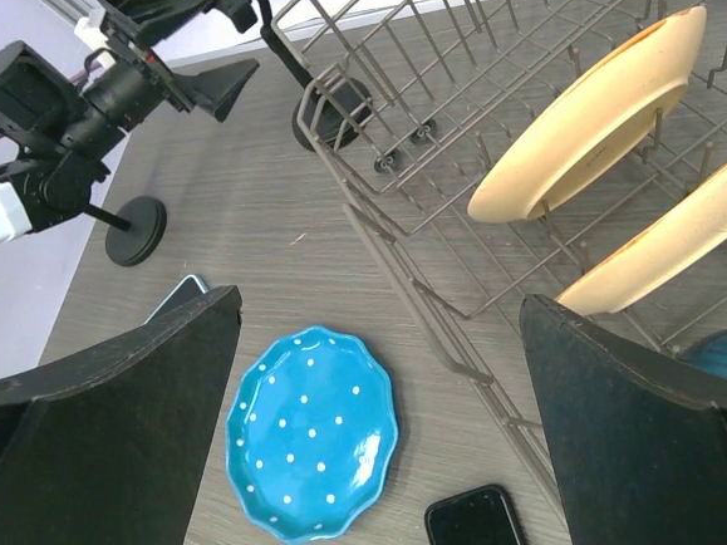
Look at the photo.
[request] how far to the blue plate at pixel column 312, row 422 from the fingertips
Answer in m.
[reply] 0.382
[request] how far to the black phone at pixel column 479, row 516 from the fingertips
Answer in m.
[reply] 0.328
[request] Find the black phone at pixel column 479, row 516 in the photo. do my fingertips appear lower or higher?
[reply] higher
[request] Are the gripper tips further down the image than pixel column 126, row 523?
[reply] no
